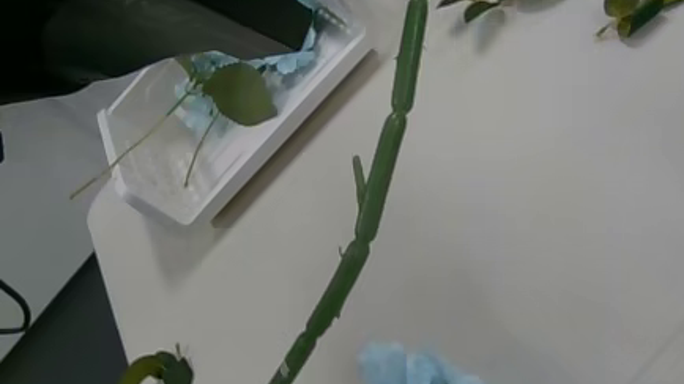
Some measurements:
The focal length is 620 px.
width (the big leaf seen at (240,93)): 9 centimeters
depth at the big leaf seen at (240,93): 83 centimeters
